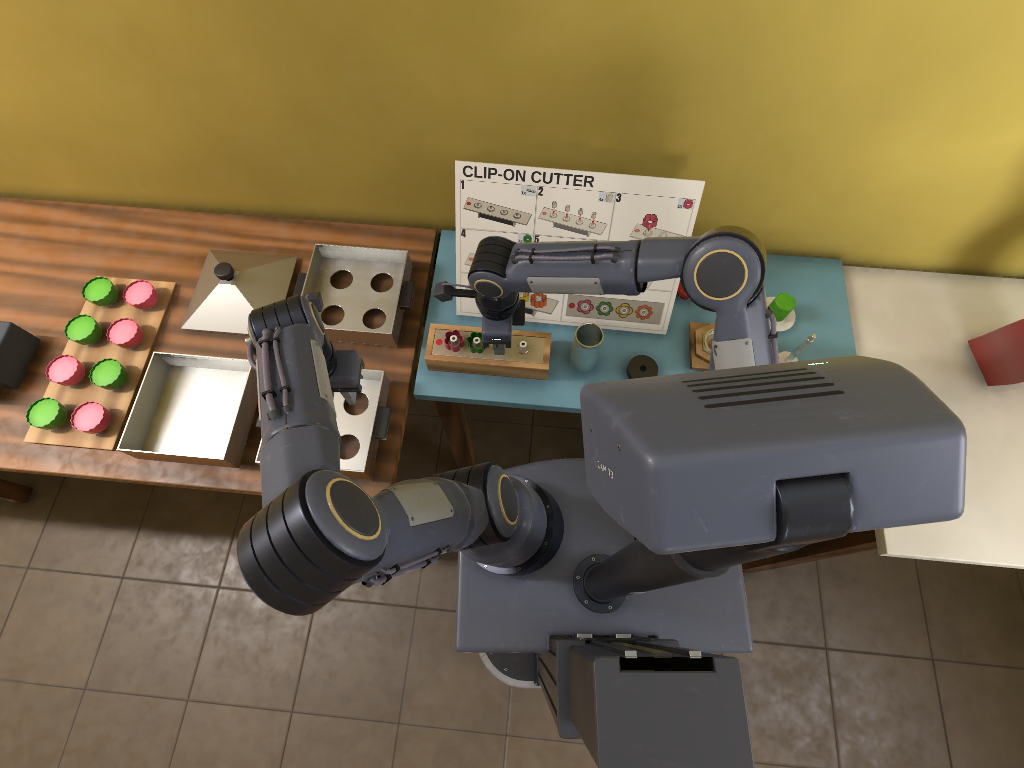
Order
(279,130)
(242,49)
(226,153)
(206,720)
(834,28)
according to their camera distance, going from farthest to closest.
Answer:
(206,720) > (226,153) > (279,130) > (242,49) > (834,28)

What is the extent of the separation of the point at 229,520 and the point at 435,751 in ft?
3.023

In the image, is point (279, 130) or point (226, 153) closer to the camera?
point (279, 130)

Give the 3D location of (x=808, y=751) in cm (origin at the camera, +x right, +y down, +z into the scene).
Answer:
(80.6, 99.9, 152.7)

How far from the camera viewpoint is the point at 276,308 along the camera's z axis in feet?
2.146

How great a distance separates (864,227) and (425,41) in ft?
2.906

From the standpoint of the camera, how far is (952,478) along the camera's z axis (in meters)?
0.262

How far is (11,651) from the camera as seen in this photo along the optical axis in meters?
1.628

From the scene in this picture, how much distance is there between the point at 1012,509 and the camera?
1005 millimetres

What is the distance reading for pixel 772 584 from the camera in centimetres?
169.2

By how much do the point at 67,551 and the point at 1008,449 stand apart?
243.3 centimetres

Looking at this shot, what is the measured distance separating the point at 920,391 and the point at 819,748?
5.613ft

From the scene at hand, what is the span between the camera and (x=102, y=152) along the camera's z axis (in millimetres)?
1107

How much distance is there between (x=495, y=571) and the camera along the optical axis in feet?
2.906

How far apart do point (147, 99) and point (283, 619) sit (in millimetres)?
1373

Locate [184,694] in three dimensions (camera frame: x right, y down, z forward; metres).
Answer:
(-0.924, 0.876, 1.584)

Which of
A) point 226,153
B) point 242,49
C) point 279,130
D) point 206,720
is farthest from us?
point 206,720

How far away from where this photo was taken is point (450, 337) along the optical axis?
1.039 metres

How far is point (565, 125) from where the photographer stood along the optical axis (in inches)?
37.14

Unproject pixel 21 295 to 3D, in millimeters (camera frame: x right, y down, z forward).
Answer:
(-1013, -183, 1160)

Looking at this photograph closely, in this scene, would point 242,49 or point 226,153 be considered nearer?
point 242,49

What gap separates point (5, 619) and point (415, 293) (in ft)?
5.411

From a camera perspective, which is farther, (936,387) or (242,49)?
(936,387)
